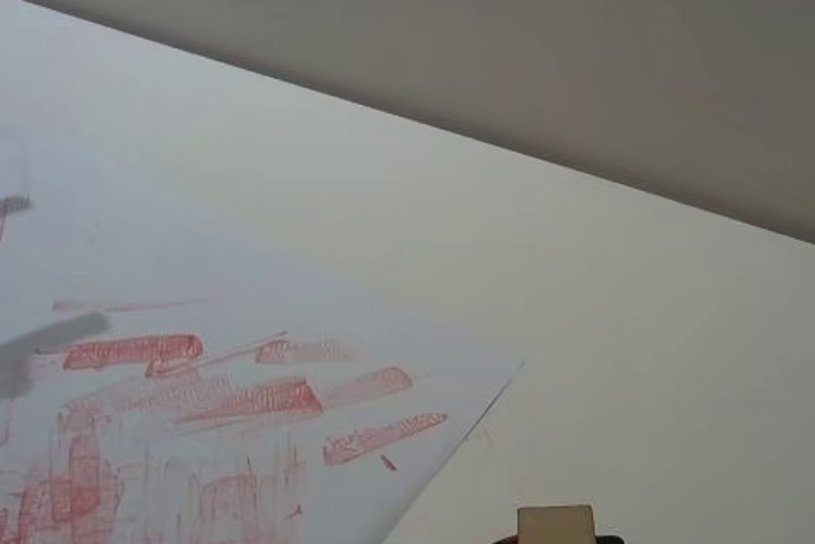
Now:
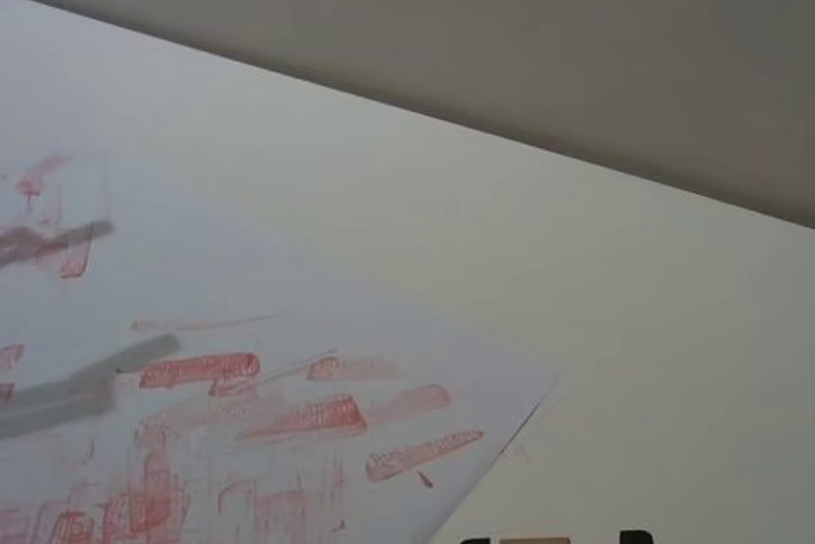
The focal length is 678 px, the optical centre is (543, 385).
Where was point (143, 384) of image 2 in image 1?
[68, 366]
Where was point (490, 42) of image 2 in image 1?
[444, 35]
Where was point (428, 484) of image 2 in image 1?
[392, 467]
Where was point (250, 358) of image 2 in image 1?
[190, 340]
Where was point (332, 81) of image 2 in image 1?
[275, 73]
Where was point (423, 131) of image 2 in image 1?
[373, 124]
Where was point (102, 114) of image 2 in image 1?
[18, 89]
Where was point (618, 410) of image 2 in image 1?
[585, 394]
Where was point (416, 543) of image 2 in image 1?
[380, 528]
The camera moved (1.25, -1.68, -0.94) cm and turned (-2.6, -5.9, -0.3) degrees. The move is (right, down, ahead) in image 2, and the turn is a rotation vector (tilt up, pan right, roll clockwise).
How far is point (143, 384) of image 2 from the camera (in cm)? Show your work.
In image 1: (68, 366)
Lens distortion: small
Without the rotation = (68, 366) rotated by (2.6, 5.9, 0.3) degrees = (165, 335)
Disparity in y = 335 - 384 = -49 px
Pixels from centre = 335 - 385 = -50 px
Depth = (focal length × move down - pixels from centre × move ahead) / disparity = (678 × (-1.68) - (-50) × (-0.94)) / (-49) = (-1139.04 - 47) / (-49) = -1186.04 / (-49) = 24.2 cm
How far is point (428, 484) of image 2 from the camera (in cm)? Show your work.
In image 1: (392, 467)
Lens distortion: small
Without the rotation = (392, 467) rotated by (2.6, 5.9, 0.3) degrees = (464, 434)
Disparity in y = 434 - 484 = -50 px
Pixels from centre = 434 - 385 = 49 px
Depth = (focal length × move down - pixels from centre × move ahead) / disparity = (678 × (-1.68) - 49 × (-0.94)) / (-50) = (-1139.04 - (-46.06)) / (-50) = -1092.98 / (-50) = 21.9 cm
